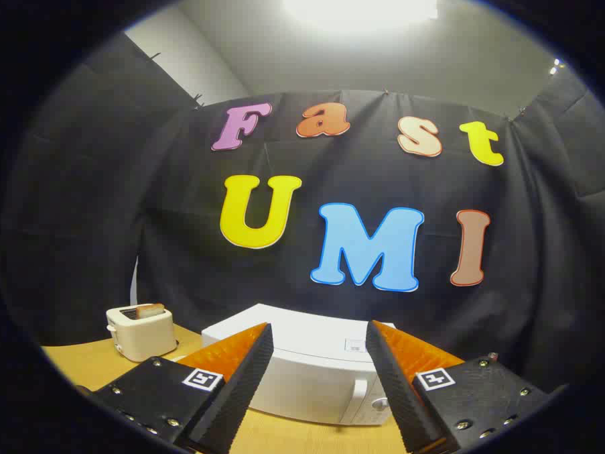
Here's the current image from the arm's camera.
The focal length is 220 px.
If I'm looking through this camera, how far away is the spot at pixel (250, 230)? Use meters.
0.770
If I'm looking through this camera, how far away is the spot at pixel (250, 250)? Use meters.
0.755
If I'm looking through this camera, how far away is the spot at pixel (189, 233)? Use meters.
0.825
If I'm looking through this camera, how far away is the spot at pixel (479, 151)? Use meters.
0.633
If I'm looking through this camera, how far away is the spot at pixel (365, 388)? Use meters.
0.248
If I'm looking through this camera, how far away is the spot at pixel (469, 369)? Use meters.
0.053
